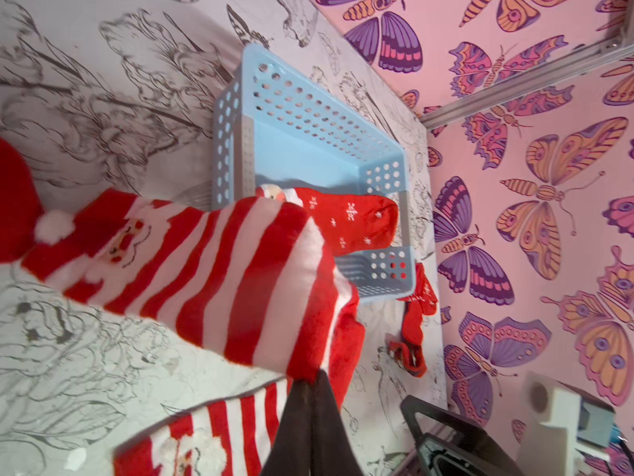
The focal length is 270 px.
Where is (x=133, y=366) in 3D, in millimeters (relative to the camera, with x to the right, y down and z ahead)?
(-141, 92, 203)

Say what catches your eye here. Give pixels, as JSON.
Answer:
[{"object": "held sock", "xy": [207, 263]}]

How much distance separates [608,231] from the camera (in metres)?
0.532

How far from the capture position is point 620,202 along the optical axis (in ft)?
1.725

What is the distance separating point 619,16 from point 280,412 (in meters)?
0.872

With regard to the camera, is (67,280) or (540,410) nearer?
(67,280)

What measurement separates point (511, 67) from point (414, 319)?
58.8 cm

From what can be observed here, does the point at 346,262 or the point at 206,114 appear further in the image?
the point at 346,262

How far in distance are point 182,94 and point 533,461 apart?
425 mm

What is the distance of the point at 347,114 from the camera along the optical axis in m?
0.314

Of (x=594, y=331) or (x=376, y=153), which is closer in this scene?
(x=376, y=153)

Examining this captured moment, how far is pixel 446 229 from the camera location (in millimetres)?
740

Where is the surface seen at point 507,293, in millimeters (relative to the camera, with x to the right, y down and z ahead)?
(441, 121, 631)

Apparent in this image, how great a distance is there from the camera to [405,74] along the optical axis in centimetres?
62.2

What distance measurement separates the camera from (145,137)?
225mm

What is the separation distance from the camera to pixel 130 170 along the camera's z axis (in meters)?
0.214

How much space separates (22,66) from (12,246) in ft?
0.379

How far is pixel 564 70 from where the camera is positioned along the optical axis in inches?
23.03
